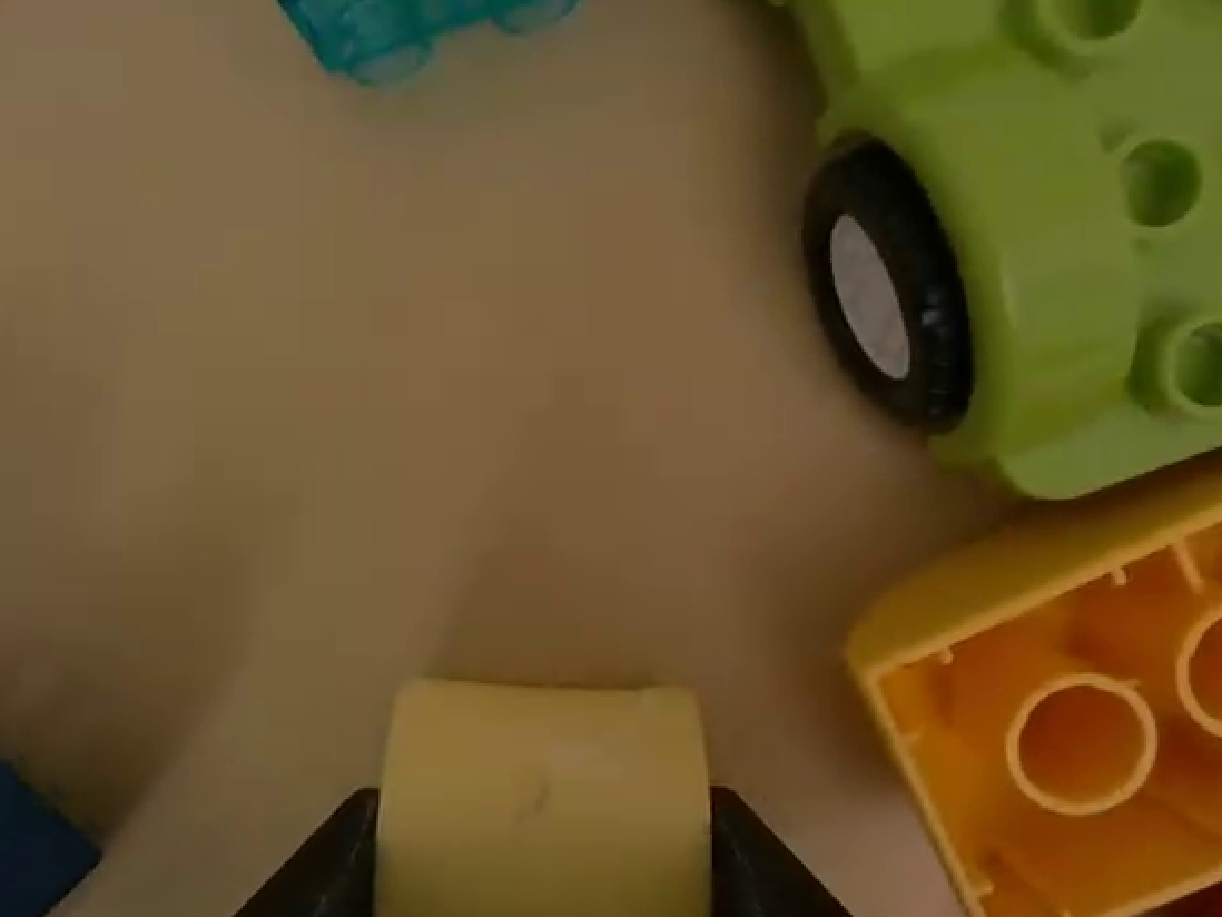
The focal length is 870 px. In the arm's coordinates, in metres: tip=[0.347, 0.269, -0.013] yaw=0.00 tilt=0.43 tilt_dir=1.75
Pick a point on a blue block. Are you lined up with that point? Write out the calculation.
Blue block: at (372, 30)
Where the gripper would land: (537, 837)
Offset right in the picture ~ -0.016 m
Offset up in the picture ~ 0.086 m
Picture right, in the arm's axes = (cos(yaw), sin(yaw)) = (cos(0.00), sin(0.00)) = (1.000, 0.000)
Picture up, in the arm's axes = (-sin(yaw), cos(yaw)) = (0.000, 1.000)
Move = offset right * picture right + offset up * picture up = -0.016 * (1.000, 0.000) + 0.086 * (0.000, 1.000) = (-0.016, 0.086) m
New position = tip + move = (0.347, 0.269) + (-0.016, 0.086) = (0.331, 0.355) m
Distance to move = sqrt((-0.016)**2 + 0.086**2) = 0.087 m
Lined up (within 0.02 m)? 0.087 >= 0.02, so no
